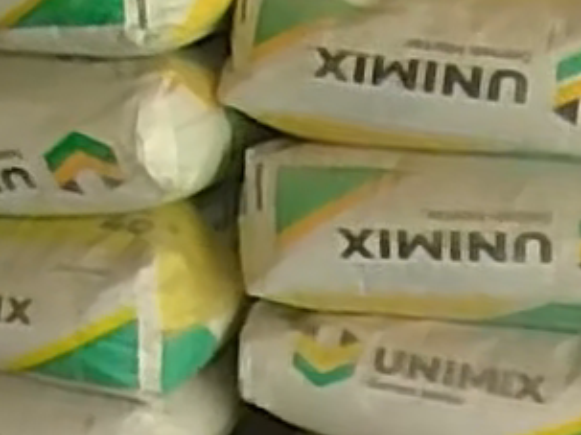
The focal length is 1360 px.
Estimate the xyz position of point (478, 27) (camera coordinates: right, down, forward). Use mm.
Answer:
(132, -134, 962)

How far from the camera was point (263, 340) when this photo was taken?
1.08 meters

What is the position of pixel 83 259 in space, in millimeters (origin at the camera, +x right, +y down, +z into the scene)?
(-157, 32, 1025)

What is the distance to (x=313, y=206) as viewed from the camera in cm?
102.9

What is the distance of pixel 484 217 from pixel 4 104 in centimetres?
36.1

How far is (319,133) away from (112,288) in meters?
0.19

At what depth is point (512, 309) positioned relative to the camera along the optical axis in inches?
39.27

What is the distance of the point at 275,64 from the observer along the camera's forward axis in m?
1.00

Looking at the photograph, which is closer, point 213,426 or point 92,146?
point 92,146

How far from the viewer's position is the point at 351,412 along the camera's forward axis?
1045 millimetres

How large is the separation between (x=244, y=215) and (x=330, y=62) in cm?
14.4

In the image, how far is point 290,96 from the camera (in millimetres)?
1008

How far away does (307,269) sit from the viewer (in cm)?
101.1

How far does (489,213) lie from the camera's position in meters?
0.97

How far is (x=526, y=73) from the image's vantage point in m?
0.94

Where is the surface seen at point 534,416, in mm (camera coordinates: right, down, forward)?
(180, 147, 1003)

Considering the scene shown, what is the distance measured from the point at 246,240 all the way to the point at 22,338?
18.8 cm

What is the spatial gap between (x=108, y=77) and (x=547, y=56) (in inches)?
12.37

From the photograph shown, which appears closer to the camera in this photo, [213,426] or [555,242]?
[555,242]
